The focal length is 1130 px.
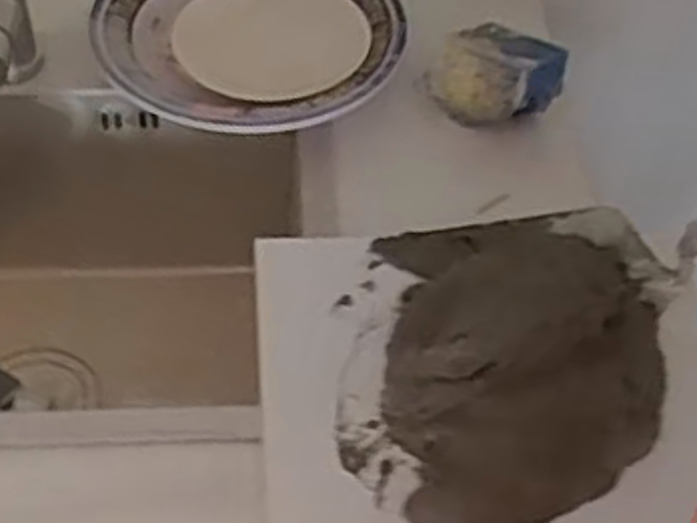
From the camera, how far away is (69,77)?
36.42 inches

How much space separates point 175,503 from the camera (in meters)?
0.65

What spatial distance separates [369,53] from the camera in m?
0.92

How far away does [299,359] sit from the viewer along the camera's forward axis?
0.71m

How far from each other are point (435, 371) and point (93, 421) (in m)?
0.21

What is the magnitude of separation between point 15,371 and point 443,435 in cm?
47.6

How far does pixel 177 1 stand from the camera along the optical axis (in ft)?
3.12

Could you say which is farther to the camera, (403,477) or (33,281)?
(33,281)

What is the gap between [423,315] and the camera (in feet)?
2.27

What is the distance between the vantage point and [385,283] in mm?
768

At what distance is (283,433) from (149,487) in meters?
0.09

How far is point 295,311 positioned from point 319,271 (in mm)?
38

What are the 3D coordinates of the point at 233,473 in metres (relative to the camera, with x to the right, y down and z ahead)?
(-0.069, 0.127, 0.664)

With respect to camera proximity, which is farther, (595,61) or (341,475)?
(595,61)

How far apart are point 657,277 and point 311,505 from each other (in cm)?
29.7

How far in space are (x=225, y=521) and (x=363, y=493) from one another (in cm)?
8.3

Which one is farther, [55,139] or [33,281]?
[33,281]

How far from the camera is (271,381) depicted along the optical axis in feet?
2.29

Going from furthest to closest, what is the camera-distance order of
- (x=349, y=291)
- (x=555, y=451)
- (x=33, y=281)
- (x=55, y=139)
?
(x=33, y=281)
(x=55, y=139)
(x=349, y=291)
(x=555, y=451)

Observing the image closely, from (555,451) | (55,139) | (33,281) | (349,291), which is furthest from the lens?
(33,281)

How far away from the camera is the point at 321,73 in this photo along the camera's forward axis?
2.933ft

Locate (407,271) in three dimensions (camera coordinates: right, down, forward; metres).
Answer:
(0.040, 0.007, 0.773)

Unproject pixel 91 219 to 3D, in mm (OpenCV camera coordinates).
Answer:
(-233, -38, 1013)
